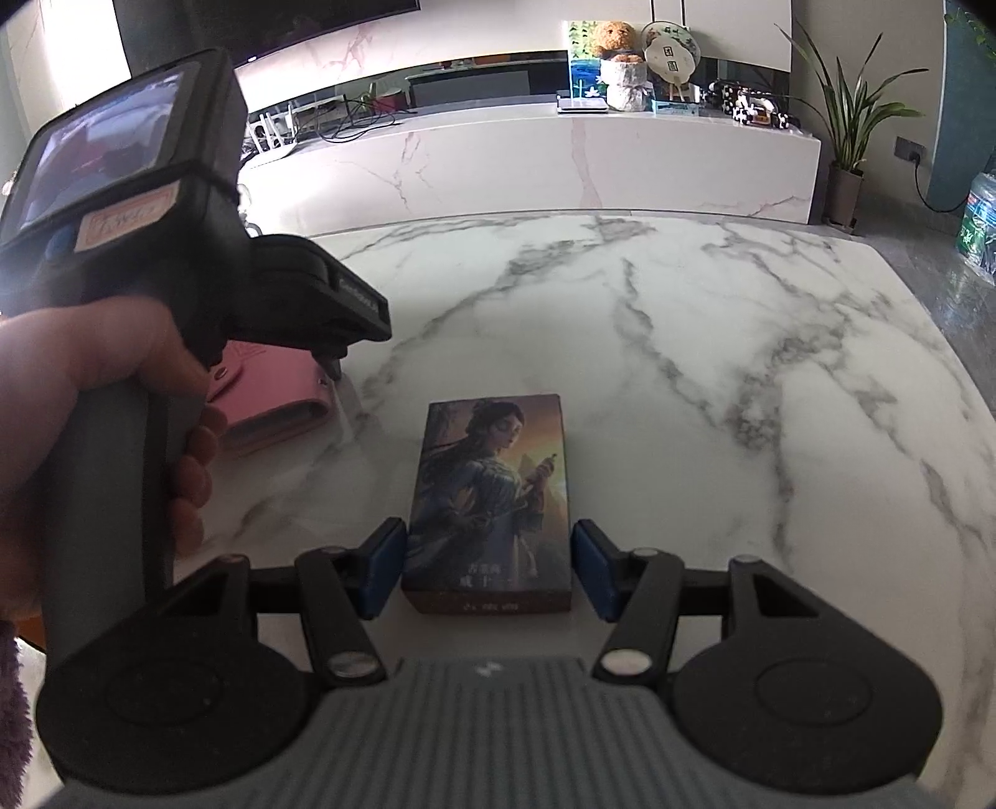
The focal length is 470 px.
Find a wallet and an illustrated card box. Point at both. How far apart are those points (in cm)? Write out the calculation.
Wallet: at (271, 391), depth ≈ 22.3 cm
Illustrated card box: at (489, 529), depth ≈ 13.3 cm
Offset across the image ≈ 12.2 cm
Depth offset = 22.3 − 13.3 = 9.0 cm
Total distance = √(offset across the image² + depth offset²) = √(12.2² + 9.0²) = 15.2 cm
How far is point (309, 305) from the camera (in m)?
0.16
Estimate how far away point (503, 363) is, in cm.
25.1
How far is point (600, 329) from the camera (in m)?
0.26
